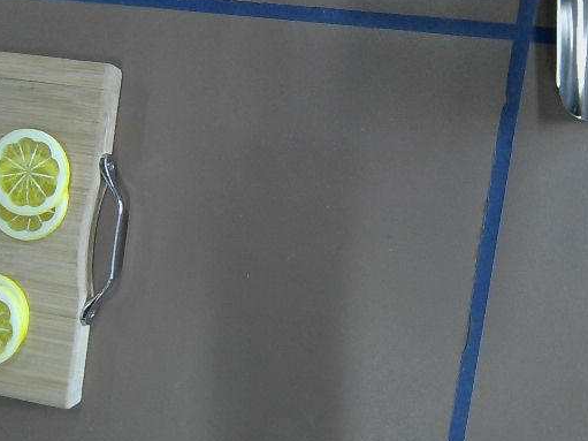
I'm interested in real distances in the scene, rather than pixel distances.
pixel [325, 381] → pixel [59, 354] length ... 193 mm
pixel [303, 242] distance from pixel [101, 440] ... 213 mm
real distance pixel [89, 154] to pixel [367, 255] ... 206 mm
pixel [367, 255] z-depth ... 364 mm
pixel [89, 154] z distance from camera ... 371 mm
camera-to-pixel [101, 440] distance ... 395 mm
